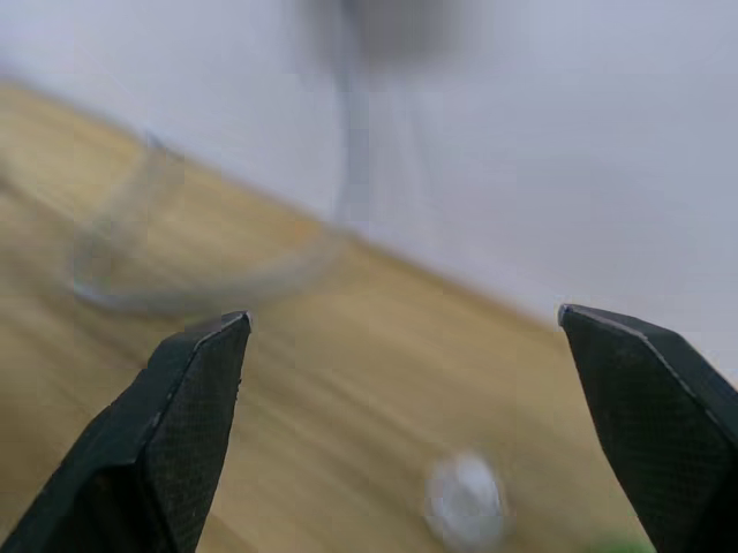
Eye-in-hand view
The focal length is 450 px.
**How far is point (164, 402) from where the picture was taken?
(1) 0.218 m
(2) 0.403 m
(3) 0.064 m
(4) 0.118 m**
(3) 0.064 m

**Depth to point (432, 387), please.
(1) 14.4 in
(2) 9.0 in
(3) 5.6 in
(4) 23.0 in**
(2) 9.0 in

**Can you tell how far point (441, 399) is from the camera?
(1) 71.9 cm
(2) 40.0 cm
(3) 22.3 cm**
(3) 22.3 cm

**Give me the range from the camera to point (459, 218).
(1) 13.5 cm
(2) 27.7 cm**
(2) 27.7 cm

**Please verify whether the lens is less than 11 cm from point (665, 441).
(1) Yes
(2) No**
(1) Yes

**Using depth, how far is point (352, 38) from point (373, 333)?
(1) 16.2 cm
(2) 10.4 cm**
(1) 16.2 cm

